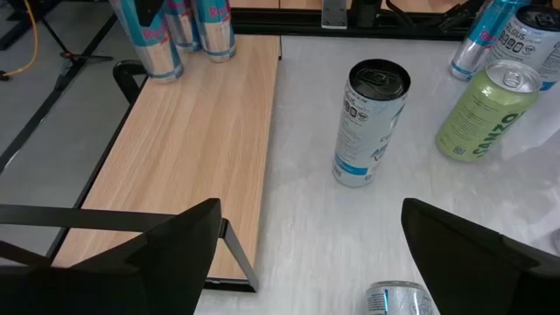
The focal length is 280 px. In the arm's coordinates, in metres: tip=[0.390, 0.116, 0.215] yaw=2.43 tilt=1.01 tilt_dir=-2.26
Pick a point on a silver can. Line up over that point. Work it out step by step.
Silver can: pixel (395, 297)
Going straight down, the gripper lands at: (299, 313)
Gap right in the picture ≈ 0.082 m
Gap up in the picture ≈ 0.003 m
Picture right, in the arm's axes = (cos(yaw), sin(yaw)) = (cos(2.43), sin(2.43)) = (-0.757, 0.653)
Picture up, in the arm's axes = (-sin(yaw), cos(yaw)) = (-0.653, -0.757)
Move = gap right · picture right + gap up · picture up = 0.082 · (-0.757, 0.653) + 0.003 · (-0.653, -0.757) = (-0.064, 0.051) m
New position = tip + move = (0.390, 0.116) + (-0.064, 0.051) = (0.326, 0.167) m
Length of the move = √((-0.064)² + 0.051²) = 0.082 m
Already lined up (within 0.02 m)? 0.082 ≥ 0.02, so no
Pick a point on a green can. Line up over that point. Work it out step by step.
Green can: pixel (500, 94)
Going straight down, the gripper lands at: (299, 313)
Gap right in the picture ≈ 0.216 m
Gap up in the picture ≈ 0.185 m
Picture right, in the arm's axes = (cos(yaw), sin(yaw)) = (cos(2.43), sin(2.43)) = (-0.757, 0.653)
Picture up, in the arm's axes = (-sin(yaw), cos(yaw)) = (-0.653, -0.757)
Move = gap right · picture right + gap up · picture up = 0.216 · (-0.757, 0.653) + 0.185 · (-0.653, -0.757) = (-0.284, 0.001) m
New position = tip + move = (0.390, 0.116) + (-0.284, 0.001) = (0.106, 0.117) m
Length of the move = √((-0.284)² + 0.001²) = 0.284 m
Already lined up (within 0.02 m)? 0.284 ≥ 0.02, so no
